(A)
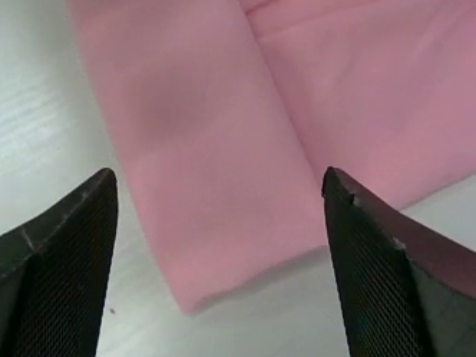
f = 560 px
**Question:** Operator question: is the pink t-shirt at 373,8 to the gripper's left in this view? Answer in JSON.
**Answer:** {"estimate": false}

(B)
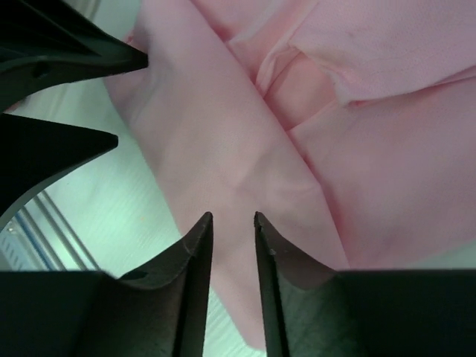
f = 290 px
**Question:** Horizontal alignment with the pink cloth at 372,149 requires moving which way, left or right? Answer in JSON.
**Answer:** {"estimate": "right"}

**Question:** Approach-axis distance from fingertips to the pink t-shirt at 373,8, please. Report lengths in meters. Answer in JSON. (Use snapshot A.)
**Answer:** {"estimate_m": 0.150}

